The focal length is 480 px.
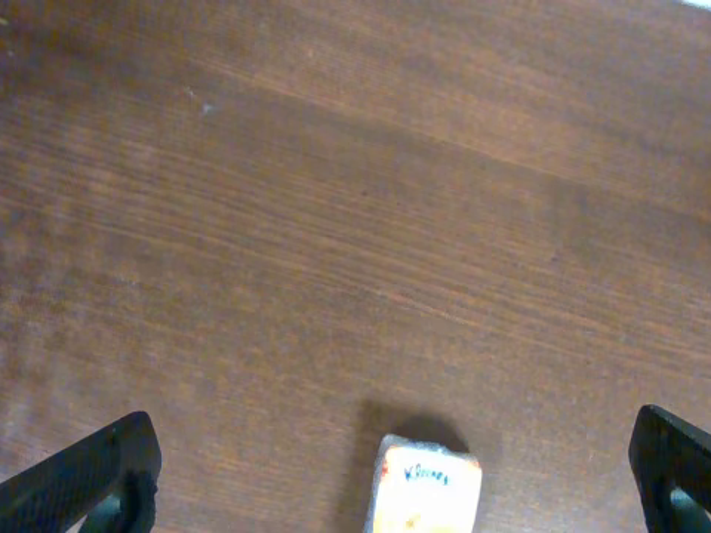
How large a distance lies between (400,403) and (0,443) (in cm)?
20.8

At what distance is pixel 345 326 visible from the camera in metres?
0.274

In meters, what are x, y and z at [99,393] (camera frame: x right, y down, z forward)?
(-0.135, 0.068, 0.267)

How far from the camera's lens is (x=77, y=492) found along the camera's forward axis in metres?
0.076

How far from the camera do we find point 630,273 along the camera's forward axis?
0.923ft

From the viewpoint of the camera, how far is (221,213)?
0.924ft

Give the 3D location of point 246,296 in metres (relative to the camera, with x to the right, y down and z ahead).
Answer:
(-0.060, 0.017, 0.275)

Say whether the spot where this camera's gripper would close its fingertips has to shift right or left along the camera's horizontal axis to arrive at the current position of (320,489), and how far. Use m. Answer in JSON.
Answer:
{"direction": "left", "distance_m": 0.026}

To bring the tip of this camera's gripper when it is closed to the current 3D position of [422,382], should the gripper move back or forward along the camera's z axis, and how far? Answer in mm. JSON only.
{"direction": "forward", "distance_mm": 176}

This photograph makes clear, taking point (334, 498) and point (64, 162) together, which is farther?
point (64, 162)

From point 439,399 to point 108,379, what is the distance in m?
0.179

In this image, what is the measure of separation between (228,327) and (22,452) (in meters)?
0.120

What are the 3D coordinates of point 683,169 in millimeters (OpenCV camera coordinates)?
(212, -63, 291)

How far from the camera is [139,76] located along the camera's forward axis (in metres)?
0.292

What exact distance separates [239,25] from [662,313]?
1.027 ft

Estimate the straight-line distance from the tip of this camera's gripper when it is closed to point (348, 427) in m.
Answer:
0.181

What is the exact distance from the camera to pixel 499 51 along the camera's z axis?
30.0 centimetres

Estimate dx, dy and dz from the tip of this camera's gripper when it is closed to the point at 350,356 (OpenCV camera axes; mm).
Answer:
(-10, 16, 177)

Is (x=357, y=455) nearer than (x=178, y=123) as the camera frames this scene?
Yes

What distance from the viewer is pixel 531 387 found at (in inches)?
10.68

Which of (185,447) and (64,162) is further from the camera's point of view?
(64,162)

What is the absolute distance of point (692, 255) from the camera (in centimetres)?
28.4

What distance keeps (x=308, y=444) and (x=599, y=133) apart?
0.847ft

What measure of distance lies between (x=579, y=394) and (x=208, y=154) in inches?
10.17

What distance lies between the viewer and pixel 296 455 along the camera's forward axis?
264 millimetres
